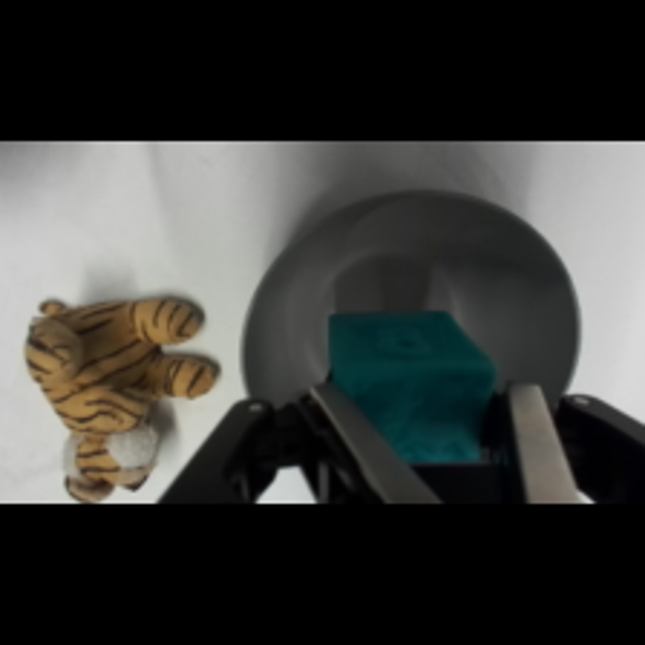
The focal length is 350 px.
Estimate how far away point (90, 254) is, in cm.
22.4
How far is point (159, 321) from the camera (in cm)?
21.8
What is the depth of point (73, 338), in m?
0.176
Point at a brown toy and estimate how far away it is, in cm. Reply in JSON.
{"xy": [102, 367], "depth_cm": 20.6}
